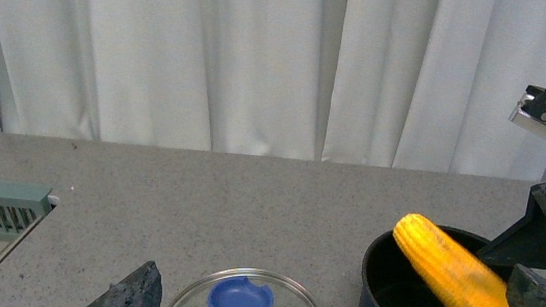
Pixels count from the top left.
### Say whether the corn is less than 20 cm from the pincer tips.
No

